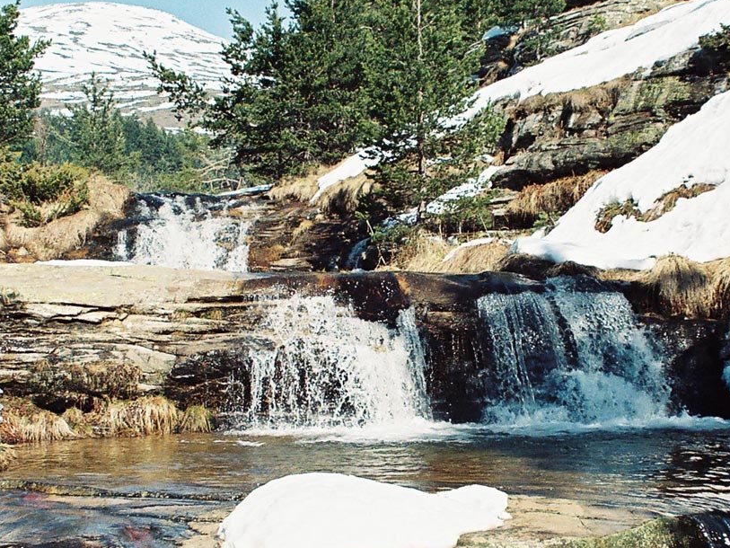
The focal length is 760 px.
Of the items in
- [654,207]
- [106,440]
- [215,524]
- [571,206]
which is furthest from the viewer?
[571,206]

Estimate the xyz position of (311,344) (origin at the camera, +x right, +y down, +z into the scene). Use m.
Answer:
(-0.77, 1.03, 11.05)

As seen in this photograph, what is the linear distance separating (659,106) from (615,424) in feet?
34.6

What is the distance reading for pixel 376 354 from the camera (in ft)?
36.4

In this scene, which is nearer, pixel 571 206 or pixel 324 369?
pixel 324 369

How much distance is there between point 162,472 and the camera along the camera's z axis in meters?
7.17

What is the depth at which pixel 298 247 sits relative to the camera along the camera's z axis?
746 inches

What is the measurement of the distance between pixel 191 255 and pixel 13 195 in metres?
4.40

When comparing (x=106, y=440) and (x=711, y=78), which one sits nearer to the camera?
(x=106, y=440)

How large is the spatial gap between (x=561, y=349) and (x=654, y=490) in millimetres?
5515

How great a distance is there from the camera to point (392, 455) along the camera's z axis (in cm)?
799

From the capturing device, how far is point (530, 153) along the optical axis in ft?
61.4

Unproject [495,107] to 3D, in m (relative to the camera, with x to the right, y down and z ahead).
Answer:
(3.64, -4.58, 21.46)

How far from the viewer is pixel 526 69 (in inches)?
972

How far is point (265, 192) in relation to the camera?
23154 mm

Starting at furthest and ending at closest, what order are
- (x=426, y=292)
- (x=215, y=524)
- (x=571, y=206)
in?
(x=571, y=206) → (x=426, y=292) → (x=215, y=524)

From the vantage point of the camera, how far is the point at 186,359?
35.2ft

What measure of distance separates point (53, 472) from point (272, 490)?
3705 millimetres

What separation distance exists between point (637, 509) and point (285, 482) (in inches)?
94.6

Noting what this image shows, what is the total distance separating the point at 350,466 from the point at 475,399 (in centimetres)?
401

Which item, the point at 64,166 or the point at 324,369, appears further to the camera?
the point at 64,166

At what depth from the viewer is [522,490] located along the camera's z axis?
5.95 metres

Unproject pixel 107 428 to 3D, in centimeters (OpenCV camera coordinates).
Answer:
(-341, 206, 1021)
